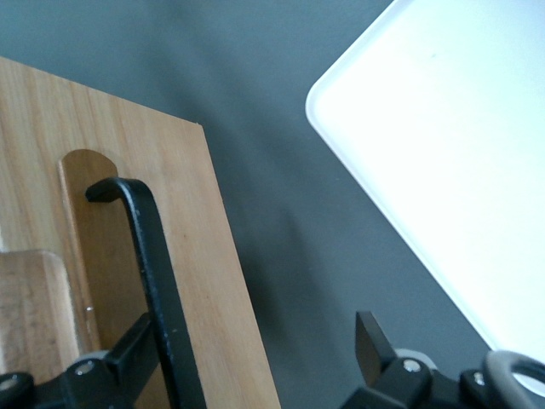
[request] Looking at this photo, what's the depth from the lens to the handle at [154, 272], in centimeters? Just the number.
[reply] 13.1
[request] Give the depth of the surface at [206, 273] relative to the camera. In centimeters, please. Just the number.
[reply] 22.0
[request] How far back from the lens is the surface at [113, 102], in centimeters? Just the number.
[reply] 21.1
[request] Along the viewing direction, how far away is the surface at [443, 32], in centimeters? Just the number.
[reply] 31.9
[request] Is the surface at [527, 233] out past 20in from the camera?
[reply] No
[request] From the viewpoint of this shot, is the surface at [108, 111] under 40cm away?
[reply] Yes
